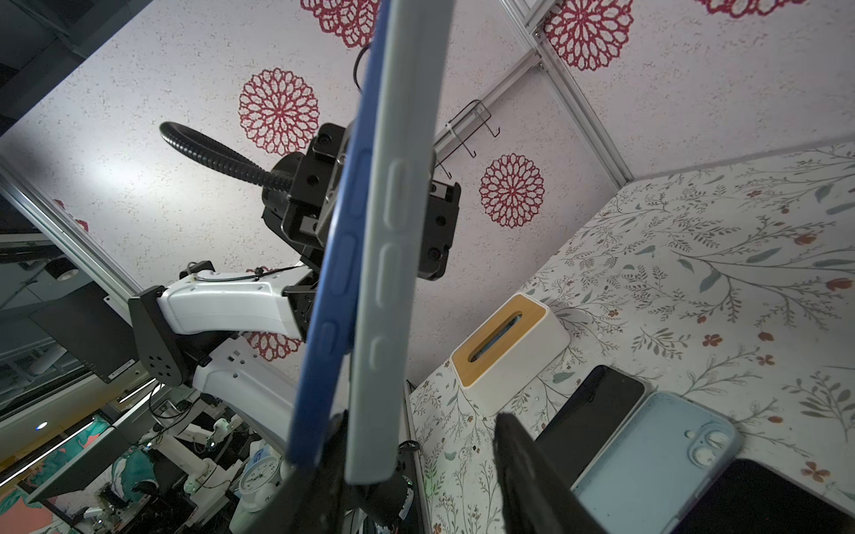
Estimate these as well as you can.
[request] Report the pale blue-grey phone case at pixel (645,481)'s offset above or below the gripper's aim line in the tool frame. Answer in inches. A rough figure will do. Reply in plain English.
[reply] The gripper's vertical error to the pale blue-grey phone case, expressed in its own frame, is 8 inches down.
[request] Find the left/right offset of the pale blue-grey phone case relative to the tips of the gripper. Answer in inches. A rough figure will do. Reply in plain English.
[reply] Relative to the jaws, the side-to-side position of the pale blue-grey phone case is 8 inches right.
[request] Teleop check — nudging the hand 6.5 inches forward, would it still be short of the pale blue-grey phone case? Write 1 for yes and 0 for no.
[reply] 0
